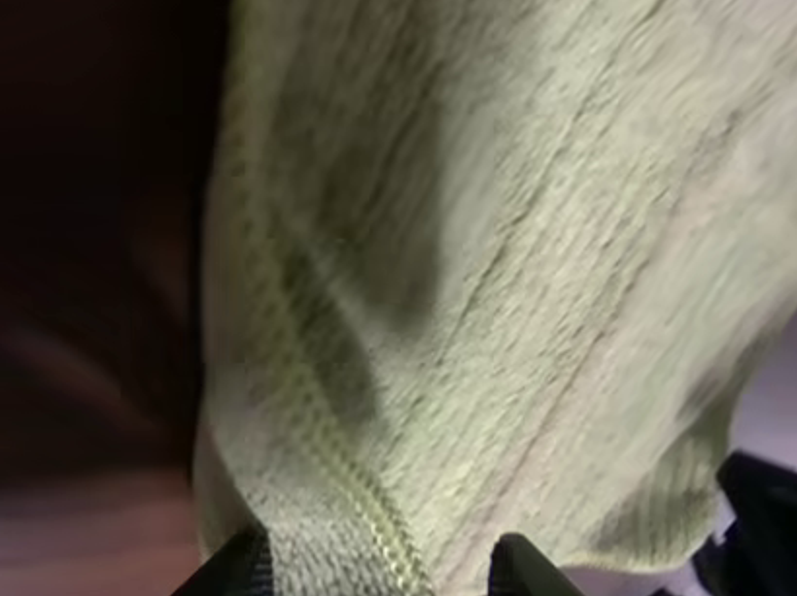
1. What's the spacing between the jaw tips and the cloth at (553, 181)? I need it in centimetres.
7.8 centimeters.
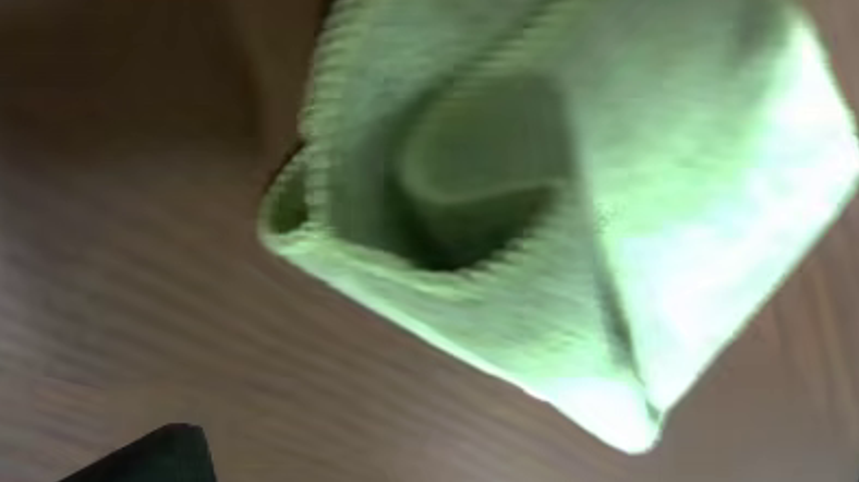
2. What's the spacing between the jaw tips and the cloth at (574, 171)? I need it in centimetres.
5.7 centimeters.
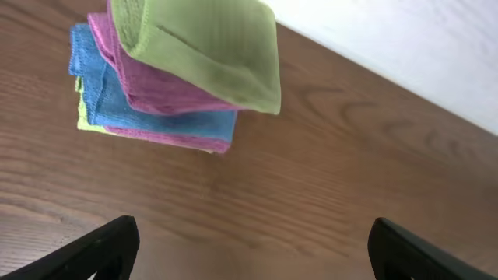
3. What's the spacing between the jaw tips and the cloth at (206, 39)? I need it in centimetres.
16.0 centimeters.
